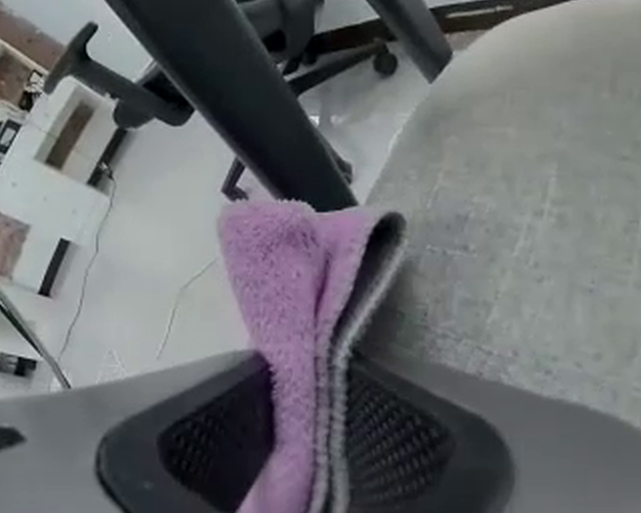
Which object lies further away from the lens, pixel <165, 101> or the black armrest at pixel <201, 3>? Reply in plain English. Given pixel <165, 101> and the black armrest at pixel <201, 3>, the farther one from the lens is pixel <165, 101>.
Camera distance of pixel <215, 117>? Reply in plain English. In camera coordinates, pixel <215, 117> has a depth of 0.105 m.
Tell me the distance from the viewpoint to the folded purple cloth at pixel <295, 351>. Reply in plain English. In camera coordinates, the folded purple cloth at pixel <295, 351> has a depth of 0.096 m.
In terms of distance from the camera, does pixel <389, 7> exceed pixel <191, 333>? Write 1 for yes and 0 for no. 0
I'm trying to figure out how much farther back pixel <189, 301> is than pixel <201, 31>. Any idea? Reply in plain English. The offset in depth of pixel <189, 301> relative to pixel <201, 31> is 0.945 m.
